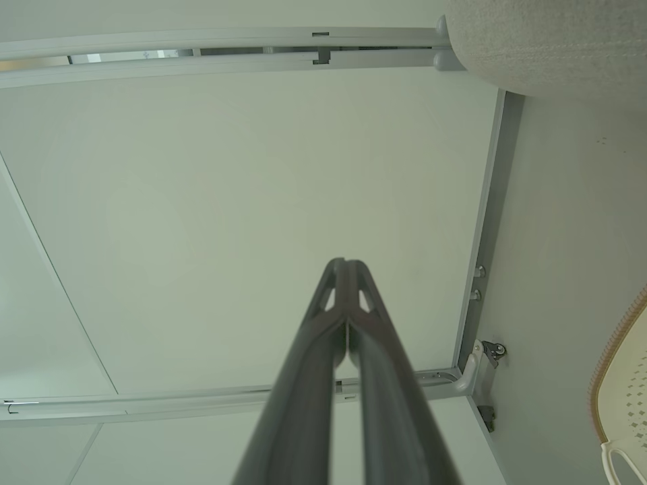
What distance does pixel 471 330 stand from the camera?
1.082 metres

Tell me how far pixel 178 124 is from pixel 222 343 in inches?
25.73

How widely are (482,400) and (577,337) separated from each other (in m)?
0.511

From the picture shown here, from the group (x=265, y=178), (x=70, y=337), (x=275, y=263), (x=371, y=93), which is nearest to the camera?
(x=371, y=93)

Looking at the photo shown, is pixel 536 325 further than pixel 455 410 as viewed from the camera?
No

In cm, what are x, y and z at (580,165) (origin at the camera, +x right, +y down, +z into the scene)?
(48.9, -14.7, 60.1)

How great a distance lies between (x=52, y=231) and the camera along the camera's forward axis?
869 mm

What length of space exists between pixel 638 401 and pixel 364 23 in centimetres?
79.0

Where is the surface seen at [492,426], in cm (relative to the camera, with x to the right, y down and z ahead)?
(53.0, 57.8, 100.6)

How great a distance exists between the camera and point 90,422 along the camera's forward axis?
109.7 centimetres

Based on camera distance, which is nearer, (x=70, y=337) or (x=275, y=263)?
(x=275, y=263)

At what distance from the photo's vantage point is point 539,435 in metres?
0.780

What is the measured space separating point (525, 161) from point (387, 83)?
14.84 inches

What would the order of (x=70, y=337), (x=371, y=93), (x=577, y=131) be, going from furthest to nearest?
(x=70, y=337)
(x=371, y=93)
(x=577, y=131)

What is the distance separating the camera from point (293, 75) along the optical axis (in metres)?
0.720

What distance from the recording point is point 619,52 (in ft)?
0.594

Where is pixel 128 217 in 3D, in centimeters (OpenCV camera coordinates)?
(-49.9, -6.4, 85.7)

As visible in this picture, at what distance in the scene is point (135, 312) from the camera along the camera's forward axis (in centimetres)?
98.9

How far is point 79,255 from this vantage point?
35.50 inches

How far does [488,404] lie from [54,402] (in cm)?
146.4

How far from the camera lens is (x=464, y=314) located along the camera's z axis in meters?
1.025

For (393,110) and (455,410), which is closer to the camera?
(393,110)

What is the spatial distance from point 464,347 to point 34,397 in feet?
4.930
